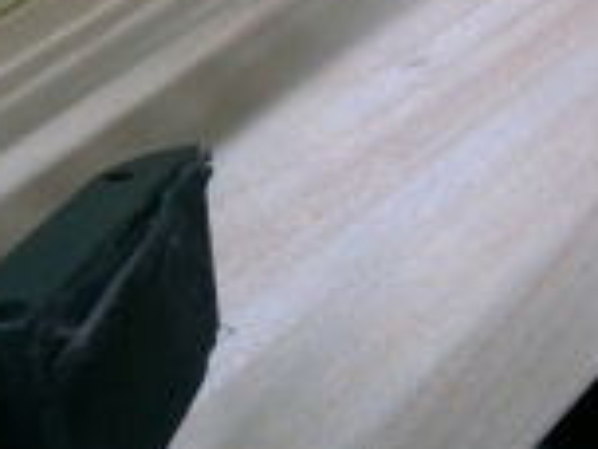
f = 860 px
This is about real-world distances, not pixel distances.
Distance (the point at column 241, row 254, the point at column 509, row 423) ... 1.9 in
range to the point at column 588, row 100 ... 5.8 in
camera range to the point at column 241, row 254 ... 5.3 in
the point at column 340, row 289 z distance from camera ... 5.2 in
depth reading for the point at column 403, row 246 ... 5.3 in
